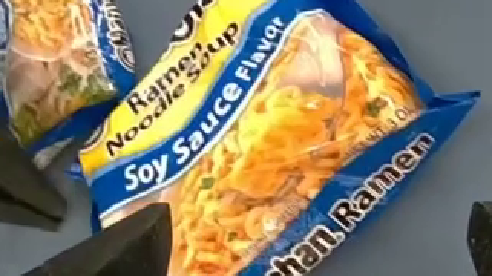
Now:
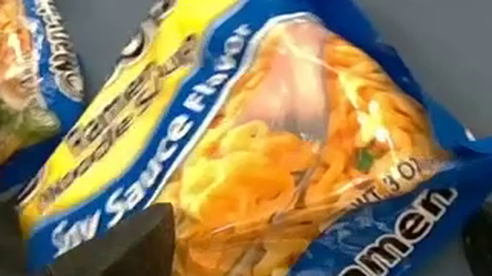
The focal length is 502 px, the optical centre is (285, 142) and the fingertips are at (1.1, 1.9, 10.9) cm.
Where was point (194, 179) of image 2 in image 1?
[249, 127]
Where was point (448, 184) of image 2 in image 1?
[429, 122]
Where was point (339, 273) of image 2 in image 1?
[353, 192]
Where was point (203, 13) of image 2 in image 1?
[242, 6]
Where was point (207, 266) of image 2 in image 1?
[264, 187]
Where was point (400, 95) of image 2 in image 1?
[392, 69]
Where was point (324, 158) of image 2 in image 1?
[345, 109]
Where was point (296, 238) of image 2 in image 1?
[326, 167]
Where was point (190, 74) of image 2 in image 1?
[236, 52]
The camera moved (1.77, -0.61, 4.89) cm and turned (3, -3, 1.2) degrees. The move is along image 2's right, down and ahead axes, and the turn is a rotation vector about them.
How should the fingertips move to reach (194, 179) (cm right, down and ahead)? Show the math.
Same point in image 1: (249, 127)
Lens distortion: small
Without the rotation = (249, 127) rotated by (-3, 3, -1.2) degrees = (275, 154)
Parallax in x = 275 − 194 = 81 px
Pixels from centre = 275 − 285 = -10 px
Depth = (focal length × move right − pixels from centre × move ahead) / parallax = (502 × 1.77 − (-10) × 4.89) / 81 = (888.54 − (-48.9)) / 81 = 937.44 / 81 = 11.6 cm
Right of the camera = (x − centre x) × depth / focal length = (194 − 285) × 11.6 / 502 = -2.1 cm
Down from the camera = (y − centre y) × depth / focal length = (179 − 142) × 11.6 / 502 = 0.9 cm
From the fingertips = (right, down, depth) − fingertips = (-2.1, 0.9, 11.6) − (1.1, 1.9, 10.9) = (-3.2, -1.0, 0.7) cm
Is that point where the fingertips would close? maybe
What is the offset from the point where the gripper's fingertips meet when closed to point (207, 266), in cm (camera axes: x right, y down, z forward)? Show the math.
Same point in image 1: (264, 187)
Lens distortion: small
Without the rotation = (264, 187) rotated by (-3, 3, -1.2) degrees = (291, 214)
Parallax in x = 291 − 207 = 84 px
Pixels from centre = 291 − 285 = 6 px
Depth = (focal length × move right − pixels from centre × move ahead) / parallax = (502 × 1.77 − 6 × 4.89) / 84 = (888.54 − 29.34) / 84 = 859.2 / 84 = 10.2 cm
Right of the camera = (x − centre x) × depth / focal length = (207 − 285) × 10.2 / 502 = -1.6 cm
Down from the camera = (y − centre y) × depth / focal length = (266 − 142) × 10.2 / 502 = 2.5 cm
From the fingertips = (right, down, depth) − fingertips = (-1.6, 2.5, 10.2) − (1.1, 1.9, 10.9) = (-2.7, 0.6, -0.7) cm
Is that point where the fingertips would close? maybe
